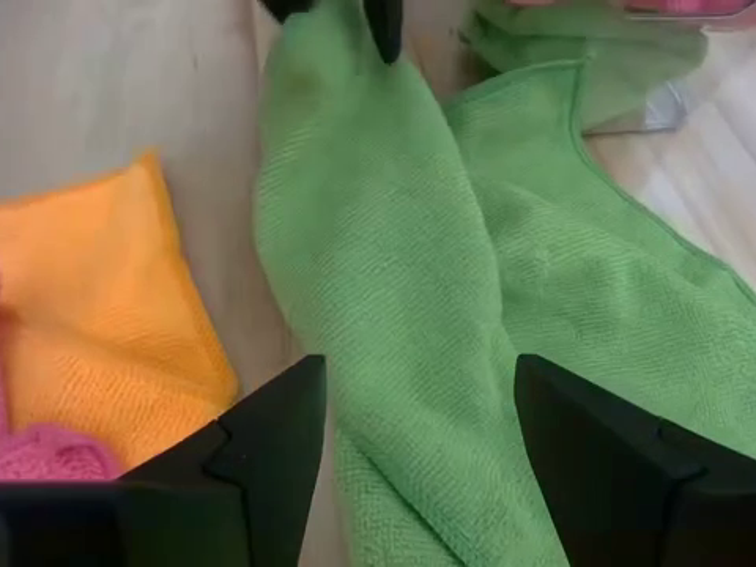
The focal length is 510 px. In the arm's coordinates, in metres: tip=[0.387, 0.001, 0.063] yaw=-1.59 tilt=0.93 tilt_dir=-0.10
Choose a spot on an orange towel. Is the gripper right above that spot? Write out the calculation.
Orange towel: pixel (87, 317)
Spot straight below the gripper: (395, 441)
Error right in the image ≈ -0.104 m
Error up in the image ≈ 0.040 m
Image right, in the arm's axes = (cos(yaw), sin(yaw)) = (cos(-1.59), sin(-1.59)) = (-0.019, -1.000)
Image up, in the arm's axes = (-sin(yaw), cos(yaw)) = (1.000, -0.019)
Move = error right × image right + error up × image up = -0.104 × (-0.019, -1.000) + 0.040 × (1.000, -0.019) = (0.042, 0.103) m
Target = tip + move = (0.387, 0.001) + (0.042, 0.103) = (0.429, 0.104) m
Length of the move = √(0.042² + 0.103²) = 0.111 m
Lined up (within 0.02 m)? 0.111 ≥ 0.02, so no
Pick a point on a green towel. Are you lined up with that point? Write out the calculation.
Green towel: pixel (400, 268)
Spot straight below the gripper: (395, 441)
Error right in the image ≈ 0.001 m
Error up in the image ≈ 0.057 m
Image right, in the arm's axes = (cos(yaw), sin(yaw)) = (cos(-1.59), sin(-1.59)) = (-0.019, -1.000)
Image up, in the arm's axes = (-sin(yaw), cos(yaw)) = (1.000, -0.019)
Move = error right × image right + error up × image up = 0.001 × (-0.019, -1.000) + 0.057 × (1.000, -0.019) = (0.057, -0.002) m
Target = tip + move = (0.387, 0.001) + (0.057, -0.002) = (0.444, -0.001) m
Length of the move = √(0.057² + (-0.002)²) = 0.057 m
Lined up (within 0.02 m)? 0.057 ≥ 0.02, so no
